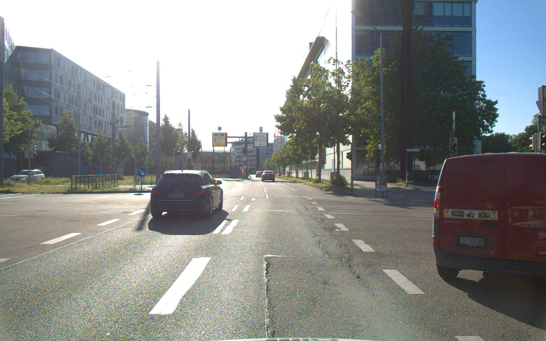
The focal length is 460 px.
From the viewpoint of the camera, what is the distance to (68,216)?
14266mm

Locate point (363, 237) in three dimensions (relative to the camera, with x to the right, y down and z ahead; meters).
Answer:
(1.98, 1.53, 10.57)

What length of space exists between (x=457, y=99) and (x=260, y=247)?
42487 millimetres

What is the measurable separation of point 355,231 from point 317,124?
1317 inches

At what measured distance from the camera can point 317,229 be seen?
1188 centimetres

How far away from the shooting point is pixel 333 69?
1466 inches

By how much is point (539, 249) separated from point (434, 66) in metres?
44.7

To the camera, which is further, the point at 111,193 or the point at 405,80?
the point at 405,80

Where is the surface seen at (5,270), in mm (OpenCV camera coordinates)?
(-4078, 1474, 6894)

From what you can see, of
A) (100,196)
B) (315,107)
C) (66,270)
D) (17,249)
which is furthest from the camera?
(315,107)

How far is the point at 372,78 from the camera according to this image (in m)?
50.8

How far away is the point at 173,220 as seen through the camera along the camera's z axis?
13.5 m

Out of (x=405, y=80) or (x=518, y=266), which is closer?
(x=518, y=266)

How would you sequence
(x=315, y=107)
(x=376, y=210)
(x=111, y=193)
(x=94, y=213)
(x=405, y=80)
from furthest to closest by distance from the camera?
1. (x=405, y=80)
2. (x=315, y=107)
3. (x=111, y=193)
4. (x=376, y=210)
5. (x=94, y=213)

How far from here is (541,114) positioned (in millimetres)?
16439

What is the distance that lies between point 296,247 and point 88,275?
13.0 ft

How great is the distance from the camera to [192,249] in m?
8.71

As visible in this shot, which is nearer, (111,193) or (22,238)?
(22,238)

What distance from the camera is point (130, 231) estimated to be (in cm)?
1113

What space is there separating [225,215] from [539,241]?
10685 mm

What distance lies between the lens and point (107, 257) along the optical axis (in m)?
7.89

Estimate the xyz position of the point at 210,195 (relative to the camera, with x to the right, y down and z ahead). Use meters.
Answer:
(-2.07, 0.83, 14.08)

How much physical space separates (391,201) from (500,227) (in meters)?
18.0
